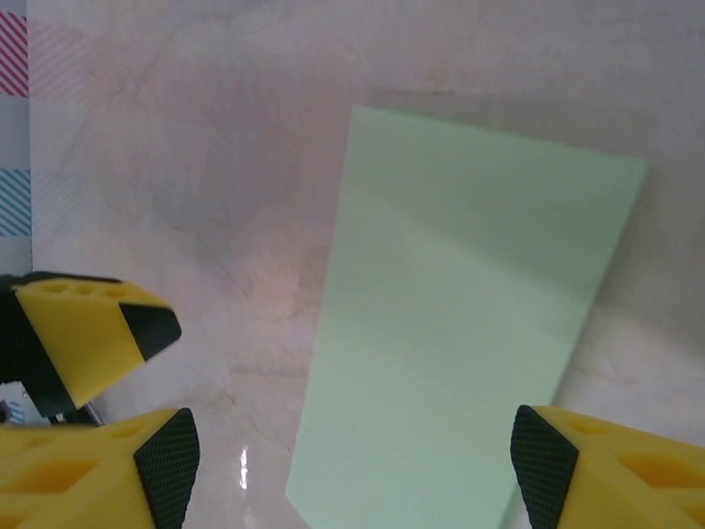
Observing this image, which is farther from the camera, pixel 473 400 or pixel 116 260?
pixel 116 260

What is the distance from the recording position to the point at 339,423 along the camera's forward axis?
194 mm

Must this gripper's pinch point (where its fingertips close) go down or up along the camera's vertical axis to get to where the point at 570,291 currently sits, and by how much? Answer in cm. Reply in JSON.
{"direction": "up", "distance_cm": 2.8}

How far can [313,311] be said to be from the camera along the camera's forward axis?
0.198 m

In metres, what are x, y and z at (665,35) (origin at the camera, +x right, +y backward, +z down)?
(0.077, -0.104, -0.056)

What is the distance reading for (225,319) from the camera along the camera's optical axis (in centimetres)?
24.8

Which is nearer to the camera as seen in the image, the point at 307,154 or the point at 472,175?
the point at 472,175

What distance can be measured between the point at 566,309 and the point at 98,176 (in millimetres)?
368

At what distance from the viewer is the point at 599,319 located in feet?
0.392

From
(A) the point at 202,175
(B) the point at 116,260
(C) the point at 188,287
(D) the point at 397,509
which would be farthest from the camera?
(B) the point at 116,260

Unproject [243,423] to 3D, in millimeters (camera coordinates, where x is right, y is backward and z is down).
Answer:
(-59, -247, 90)

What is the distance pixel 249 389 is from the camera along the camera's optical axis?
240 millimetres

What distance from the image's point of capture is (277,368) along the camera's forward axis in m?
0.221

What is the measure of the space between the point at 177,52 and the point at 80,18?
168 millimetres

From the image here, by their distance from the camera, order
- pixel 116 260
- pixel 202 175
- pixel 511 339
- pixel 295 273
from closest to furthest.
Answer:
pixel 511 339, pixel 295 273, pixel 202 175, pixel 116 260

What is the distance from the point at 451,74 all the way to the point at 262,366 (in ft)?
0.542

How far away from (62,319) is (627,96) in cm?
21.0

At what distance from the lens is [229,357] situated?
250 millimetres

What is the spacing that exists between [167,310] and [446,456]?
125 millimetres

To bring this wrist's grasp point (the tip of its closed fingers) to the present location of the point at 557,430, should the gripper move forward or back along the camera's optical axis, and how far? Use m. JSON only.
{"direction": "back", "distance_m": 0.017}

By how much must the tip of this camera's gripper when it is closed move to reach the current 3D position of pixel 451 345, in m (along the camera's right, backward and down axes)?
(0.035, -0.059, -0.007)

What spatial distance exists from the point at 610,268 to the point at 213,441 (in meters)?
0.247

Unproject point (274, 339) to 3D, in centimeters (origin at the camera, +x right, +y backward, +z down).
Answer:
(-3.7, -22.0, 3.8)

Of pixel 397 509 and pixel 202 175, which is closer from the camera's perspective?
pixel 397 509

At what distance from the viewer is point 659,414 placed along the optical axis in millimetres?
112

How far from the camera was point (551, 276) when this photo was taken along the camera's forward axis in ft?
0.417

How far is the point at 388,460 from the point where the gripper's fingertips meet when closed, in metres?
0.096
